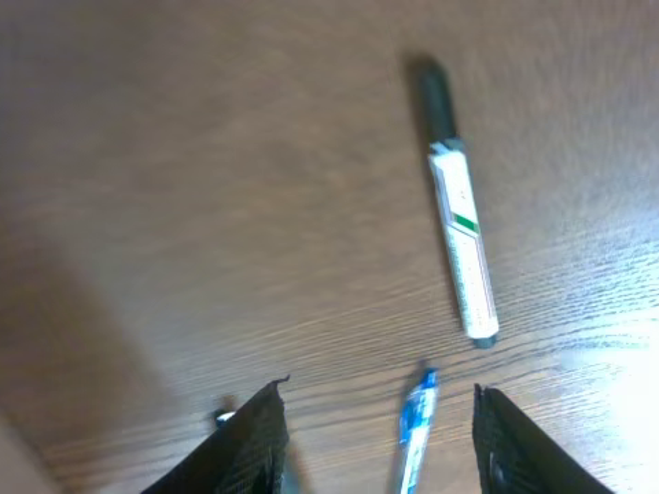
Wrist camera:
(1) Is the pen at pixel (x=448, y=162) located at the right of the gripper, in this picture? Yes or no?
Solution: Yes
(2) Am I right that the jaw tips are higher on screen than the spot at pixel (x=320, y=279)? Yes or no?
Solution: No
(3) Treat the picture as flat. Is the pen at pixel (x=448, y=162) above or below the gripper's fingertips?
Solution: Above
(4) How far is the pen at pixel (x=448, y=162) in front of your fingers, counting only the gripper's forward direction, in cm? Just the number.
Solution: 13.1
